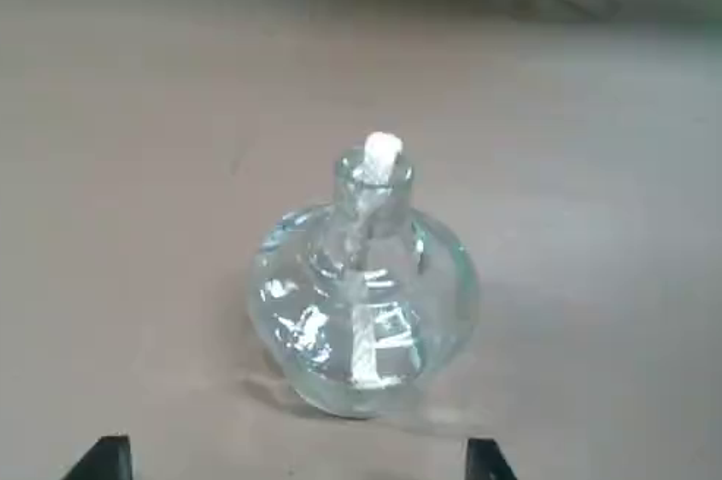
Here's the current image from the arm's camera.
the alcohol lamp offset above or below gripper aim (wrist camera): Up 3.5 cm
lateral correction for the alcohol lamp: Right
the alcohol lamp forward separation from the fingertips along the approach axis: 3.5 cm
